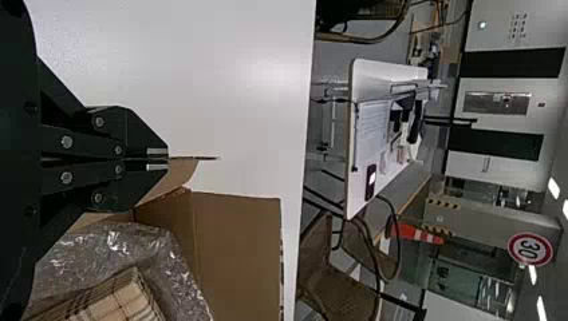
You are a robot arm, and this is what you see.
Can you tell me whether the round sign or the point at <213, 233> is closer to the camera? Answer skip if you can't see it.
That's the point at <213, 233>.

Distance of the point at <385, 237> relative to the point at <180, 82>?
Close to 468.6 cm.

